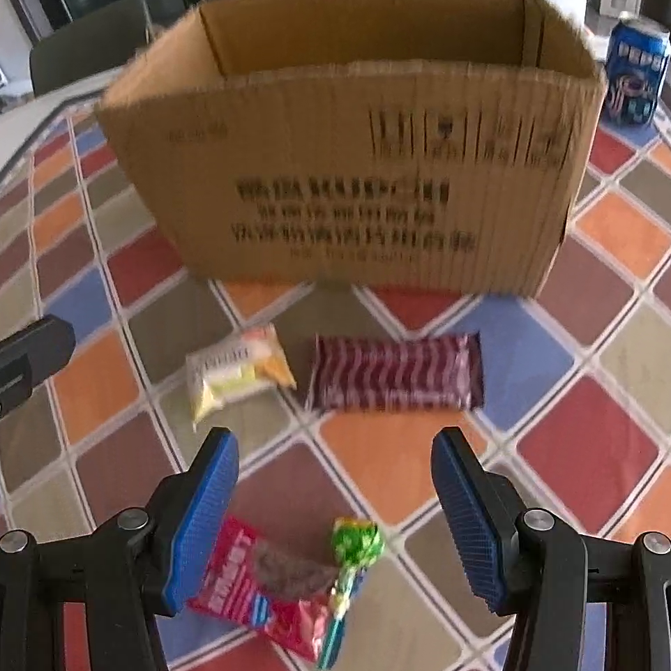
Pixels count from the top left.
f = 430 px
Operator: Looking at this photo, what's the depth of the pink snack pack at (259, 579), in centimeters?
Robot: Roughly 17.3 centimeters
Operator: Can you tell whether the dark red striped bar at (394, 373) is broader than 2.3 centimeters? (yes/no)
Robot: Yes
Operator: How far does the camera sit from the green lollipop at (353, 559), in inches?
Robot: Roughly 6.8 inches
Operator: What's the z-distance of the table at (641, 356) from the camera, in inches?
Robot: Roughly 8.3 inches
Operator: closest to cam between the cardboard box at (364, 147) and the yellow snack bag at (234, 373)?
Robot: The cardboard box
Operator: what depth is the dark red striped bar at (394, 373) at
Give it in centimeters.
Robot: Roughly 22.5 centimeters
